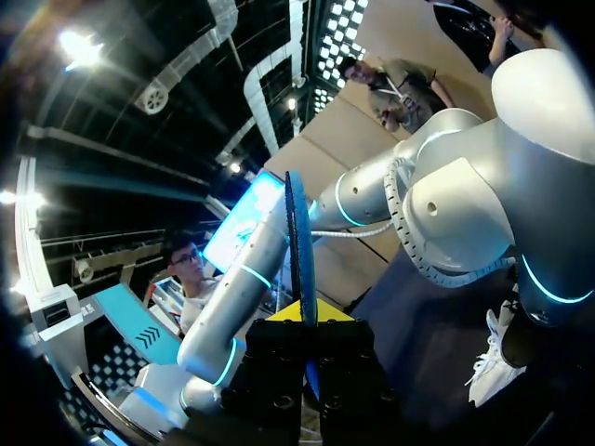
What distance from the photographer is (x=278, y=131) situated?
634.2 cm

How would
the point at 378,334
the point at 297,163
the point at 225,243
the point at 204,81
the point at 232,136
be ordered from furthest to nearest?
the point at 232,136 > the point at 204,81 > the point at 297,163 > the point at 225,243 > the point at 378,334

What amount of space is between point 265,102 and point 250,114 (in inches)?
23.17

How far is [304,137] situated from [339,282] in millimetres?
1721

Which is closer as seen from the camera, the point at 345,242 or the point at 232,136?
the point at 345,242

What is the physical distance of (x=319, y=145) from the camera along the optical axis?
7.085ft

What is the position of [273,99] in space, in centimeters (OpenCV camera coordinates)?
(-114.5, -397.3, 503.4)

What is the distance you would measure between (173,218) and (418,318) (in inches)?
284.57

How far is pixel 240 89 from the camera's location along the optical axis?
3.973m

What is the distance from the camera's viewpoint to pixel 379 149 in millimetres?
2223

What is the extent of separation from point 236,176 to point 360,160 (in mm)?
5443

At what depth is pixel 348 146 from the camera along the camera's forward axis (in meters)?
2.190

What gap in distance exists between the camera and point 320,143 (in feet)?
7.087

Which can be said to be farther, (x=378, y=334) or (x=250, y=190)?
(x=250, y=190)

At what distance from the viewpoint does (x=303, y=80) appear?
196.75 inches

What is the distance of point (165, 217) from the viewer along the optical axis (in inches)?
207.07

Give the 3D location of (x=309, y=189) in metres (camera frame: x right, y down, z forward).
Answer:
(-0.018, -0.409, 2.010)
